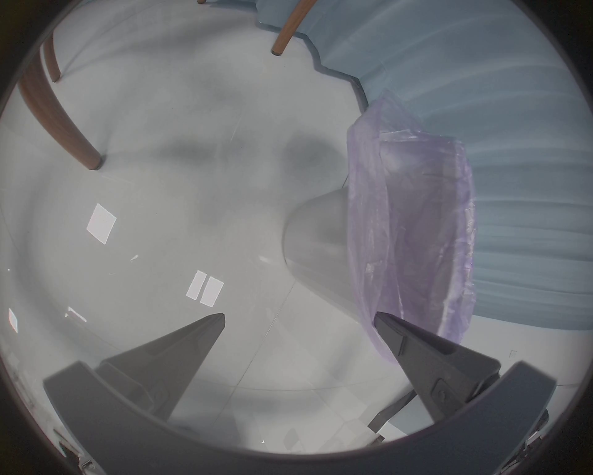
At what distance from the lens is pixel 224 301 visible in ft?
0.76

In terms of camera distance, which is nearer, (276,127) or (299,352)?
(276,127)

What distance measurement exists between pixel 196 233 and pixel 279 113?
0.26m

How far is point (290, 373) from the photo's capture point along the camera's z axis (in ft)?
0.97

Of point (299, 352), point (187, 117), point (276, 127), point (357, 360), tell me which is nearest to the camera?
point (187, 117)

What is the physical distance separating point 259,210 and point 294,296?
0.17 m

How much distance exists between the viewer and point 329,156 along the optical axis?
1.053 feet

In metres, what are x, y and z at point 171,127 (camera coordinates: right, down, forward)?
(-0.194, -0.171, 0.176)

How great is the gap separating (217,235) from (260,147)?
0.541 ft

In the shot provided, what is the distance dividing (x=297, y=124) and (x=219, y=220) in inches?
9.43

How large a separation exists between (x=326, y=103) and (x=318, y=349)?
58.7 centimetres

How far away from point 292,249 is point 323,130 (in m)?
0.27

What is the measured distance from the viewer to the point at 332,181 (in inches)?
12.89

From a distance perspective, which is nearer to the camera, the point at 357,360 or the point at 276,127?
the point at 276,127

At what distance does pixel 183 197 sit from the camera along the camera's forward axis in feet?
0.65

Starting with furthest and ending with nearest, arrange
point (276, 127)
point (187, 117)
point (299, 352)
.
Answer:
point (299, 352) → point (276, 127) → point (187, 117)

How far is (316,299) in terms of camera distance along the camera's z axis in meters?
0.32

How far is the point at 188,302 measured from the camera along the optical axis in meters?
0.21

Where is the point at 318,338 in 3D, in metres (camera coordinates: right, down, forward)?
(0.051, 0.227, 0.330)

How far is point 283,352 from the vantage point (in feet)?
0.94

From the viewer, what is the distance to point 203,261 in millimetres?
217

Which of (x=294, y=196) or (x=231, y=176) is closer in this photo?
(x=231, y=176)

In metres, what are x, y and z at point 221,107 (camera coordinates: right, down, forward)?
(-0.128, -0.221, 0.209)
